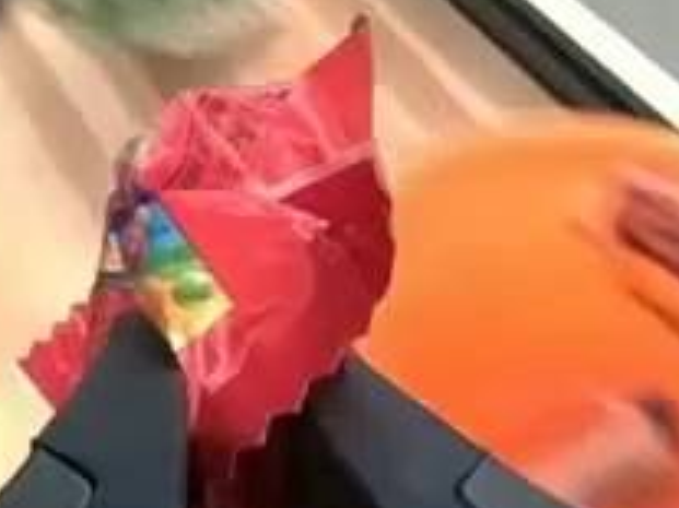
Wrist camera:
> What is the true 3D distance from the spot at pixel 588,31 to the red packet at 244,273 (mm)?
443mm
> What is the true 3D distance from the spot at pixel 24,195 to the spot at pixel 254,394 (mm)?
491mm
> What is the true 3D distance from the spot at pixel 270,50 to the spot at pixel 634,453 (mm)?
272mm
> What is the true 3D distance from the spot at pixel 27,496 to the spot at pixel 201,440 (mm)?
21mm
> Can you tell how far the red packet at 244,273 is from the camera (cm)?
9.2cm
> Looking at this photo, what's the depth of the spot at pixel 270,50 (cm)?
55.5cm
